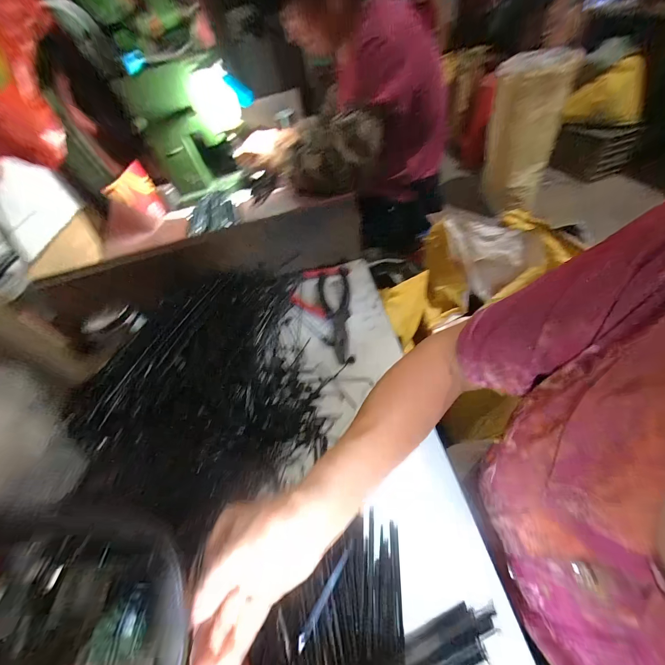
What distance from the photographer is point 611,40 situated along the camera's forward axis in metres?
1.281

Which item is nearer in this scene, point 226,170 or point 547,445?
point 547,445

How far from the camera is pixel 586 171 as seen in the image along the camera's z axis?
1650 mm

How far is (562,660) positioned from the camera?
189 millimetres

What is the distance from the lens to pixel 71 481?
0.312 metres

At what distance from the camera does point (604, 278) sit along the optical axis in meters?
0.189

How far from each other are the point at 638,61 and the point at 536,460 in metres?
2.254

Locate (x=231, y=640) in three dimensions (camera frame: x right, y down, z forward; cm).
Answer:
(-7.0, 21.4, 20.1)

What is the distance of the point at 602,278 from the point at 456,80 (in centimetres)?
249.1

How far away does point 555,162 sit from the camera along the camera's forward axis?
158.9 centimetres

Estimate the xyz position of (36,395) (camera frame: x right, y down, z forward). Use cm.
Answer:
(-38.0, 8.1, 37.0)

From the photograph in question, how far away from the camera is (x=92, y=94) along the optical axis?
62.2 cm

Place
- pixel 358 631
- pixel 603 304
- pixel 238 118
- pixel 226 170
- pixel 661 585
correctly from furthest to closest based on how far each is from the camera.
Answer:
1. pixel 226 170
2. pixel 238 118
3. pixel 358 631
4. pixel 603 304
5. pixel 661 585

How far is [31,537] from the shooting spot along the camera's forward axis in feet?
0.889

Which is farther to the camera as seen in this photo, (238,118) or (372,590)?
(238,118)

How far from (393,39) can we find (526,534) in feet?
2.909

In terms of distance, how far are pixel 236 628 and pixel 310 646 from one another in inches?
2.51

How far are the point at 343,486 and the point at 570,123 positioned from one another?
2.126 m

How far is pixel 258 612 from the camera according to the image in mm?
214

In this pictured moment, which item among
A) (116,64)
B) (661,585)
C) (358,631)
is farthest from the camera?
(116,64)

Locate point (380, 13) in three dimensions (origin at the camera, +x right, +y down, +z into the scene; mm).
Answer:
(85, -567, 513)

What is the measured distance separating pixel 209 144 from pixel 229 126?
0.227 ft

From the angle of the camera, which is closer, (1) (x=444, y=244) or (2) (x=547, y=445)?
(2) (x=547, y=445)
